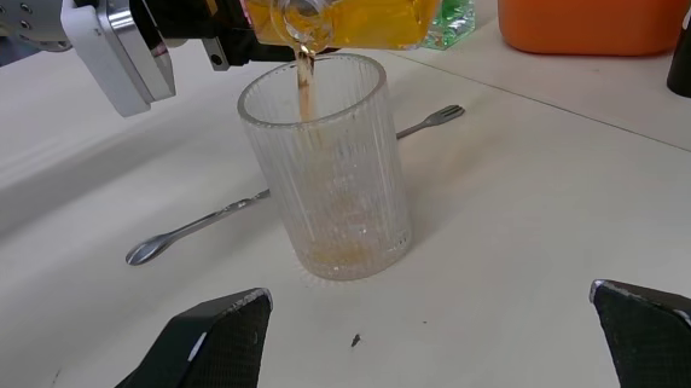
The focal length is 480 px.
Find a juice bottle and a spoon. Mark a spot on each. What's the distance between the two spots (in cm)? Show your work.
Juice bottle: pixel (315, 13), depth ≈ 20.7 cm
Spoon: pixel (149, 249), depth ≈ 29.2 cm
Difference across the image ≈ 15.4 cm
Depth difference = 29.2 - 20.7 = 8.5 cm
Distance = sqrt(difference across the image^2 + depth difference^2) = sqrt(15.4^2 + 8.5^2) = 17.6 cm
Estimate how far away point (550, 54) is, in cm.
40.1
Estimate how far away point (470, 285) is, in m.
0.238
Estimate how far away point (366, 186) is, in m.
0.219
